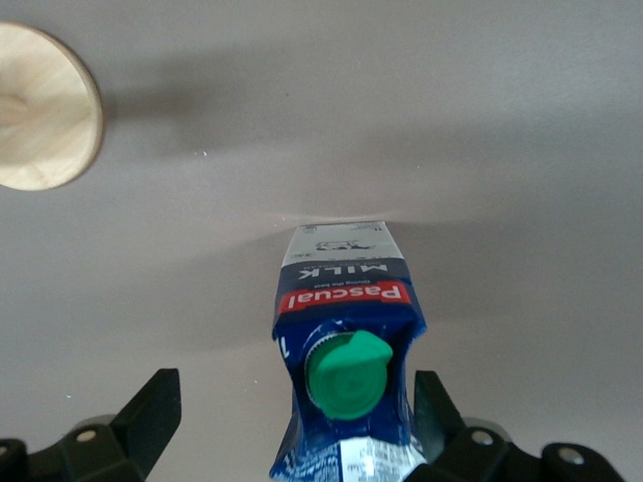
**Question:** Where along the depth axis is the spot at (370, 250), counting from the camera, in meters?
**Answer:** I'd estimate 0.243 meters.

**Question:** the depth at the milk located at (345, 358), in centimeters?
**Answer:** It's roughly 15.3 centimeters from the lens.

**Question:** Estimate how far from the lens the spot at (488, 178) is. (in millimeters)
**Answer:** The depth is 330 millimeters.

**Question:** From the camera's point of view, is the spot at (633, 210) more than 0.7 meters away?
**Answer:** no

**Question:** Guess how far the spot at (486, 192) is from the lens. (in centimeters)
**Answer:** It's about 33.3 centimeters away.

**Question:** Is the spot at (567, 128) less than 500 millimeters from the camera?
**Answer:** yes

